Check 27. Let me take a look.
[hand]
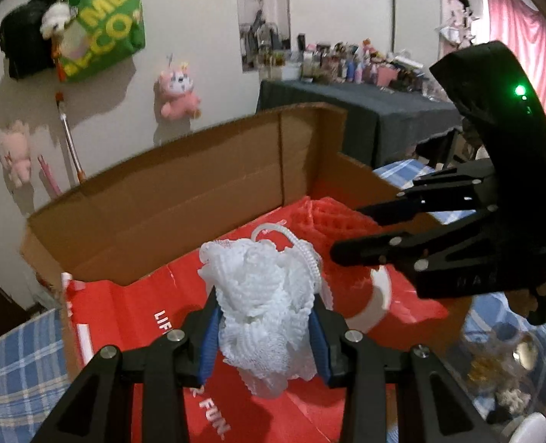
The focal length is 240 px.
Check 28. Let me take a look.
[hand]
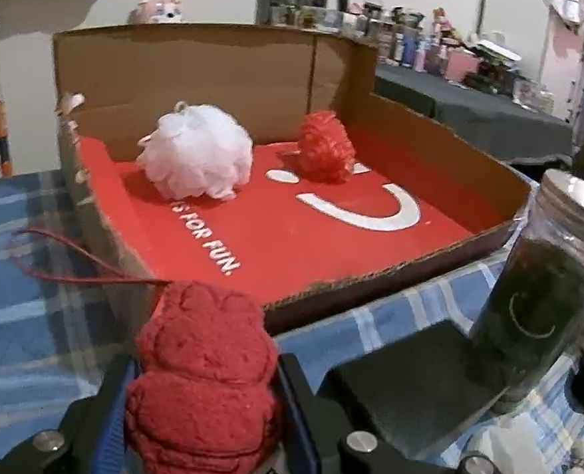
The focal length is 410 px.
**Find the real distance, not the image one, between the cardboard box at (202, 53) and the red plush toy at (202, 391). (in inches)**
14.1 inches.

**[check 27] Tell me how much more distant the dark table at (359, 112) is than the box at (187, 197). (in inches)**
17.4 inches.

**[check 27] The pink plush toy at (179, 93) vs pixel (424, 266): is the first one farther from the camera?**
Yes.

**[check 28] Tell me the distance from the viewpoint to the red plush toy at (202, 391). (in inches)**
3.5 inches.

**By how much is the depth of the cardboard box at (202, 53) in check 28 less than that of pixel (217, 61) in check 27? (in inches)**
19.3 inches.

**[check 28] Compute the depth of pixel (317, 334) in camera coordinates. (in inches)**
8.4 inches.

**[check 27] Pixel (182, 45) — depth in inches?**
28.5 inches.

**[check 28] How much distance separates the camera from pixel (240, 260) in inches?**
10.7 inches.

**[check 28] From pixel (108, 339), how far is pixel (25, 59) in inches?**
42.7 inches.

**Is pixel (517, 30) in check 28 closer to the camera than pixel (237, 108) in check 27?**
No.

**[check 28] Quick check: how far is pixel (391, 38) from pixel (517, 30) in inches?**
34.2 inches.

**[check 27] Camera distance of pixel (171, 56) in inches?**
28.7 inches.

